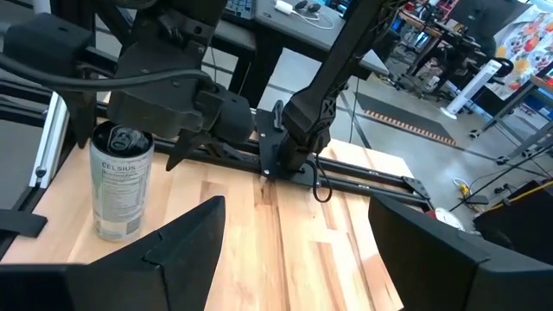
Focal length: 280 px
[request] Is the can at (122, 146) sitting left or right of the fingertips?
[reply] left
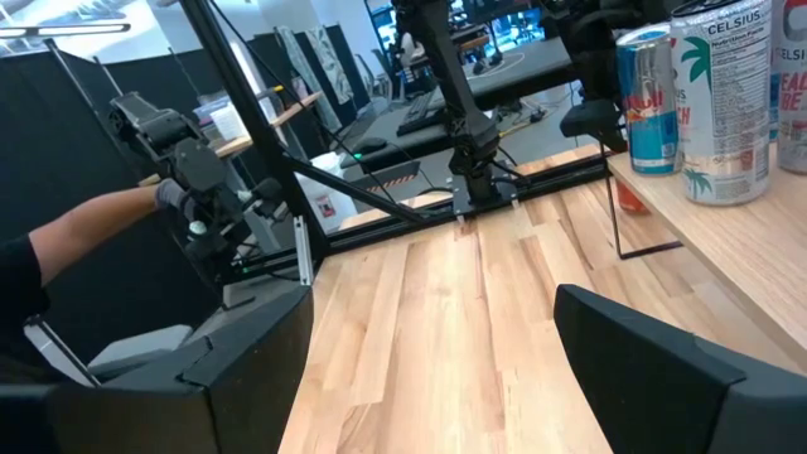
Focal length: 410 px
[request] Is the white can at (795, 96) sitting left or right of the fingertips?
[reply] right
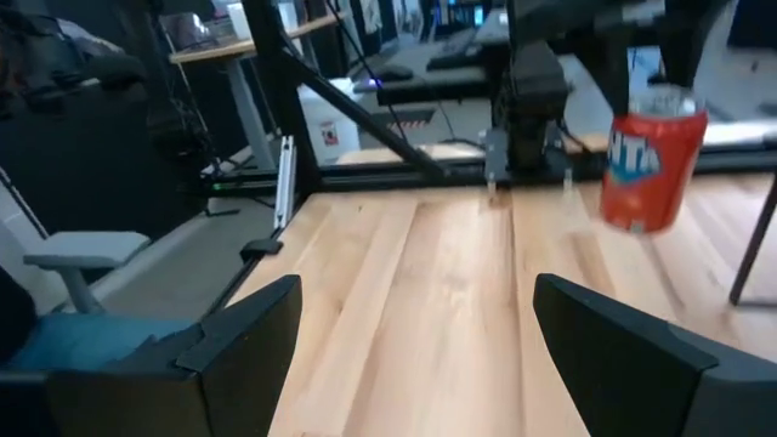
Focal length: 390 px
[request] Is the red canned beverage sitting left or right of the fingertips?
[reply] right
